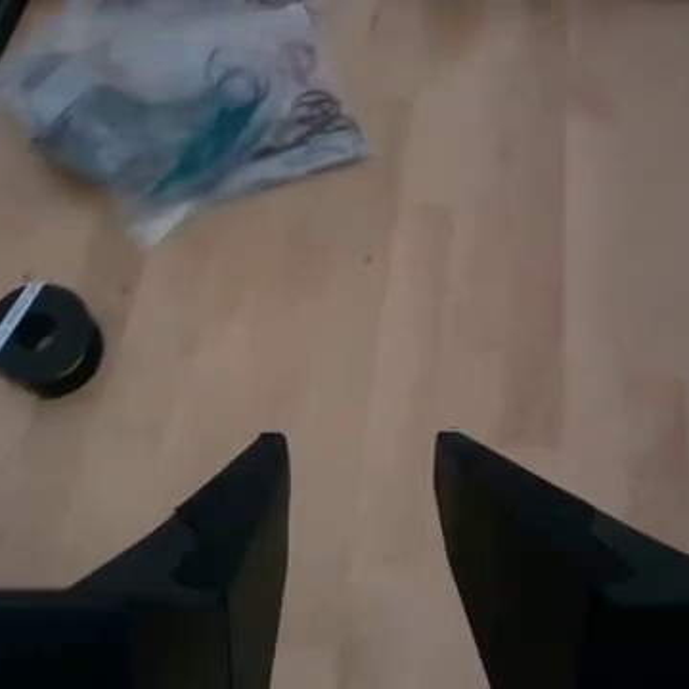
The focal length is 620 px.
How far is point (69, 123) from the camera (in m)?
0.447
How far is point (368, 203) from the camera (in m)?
0.471
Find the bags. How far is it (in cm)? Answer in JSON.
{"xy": [173, 106], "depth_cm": 46.7}
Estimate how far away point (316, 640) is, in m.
0.358
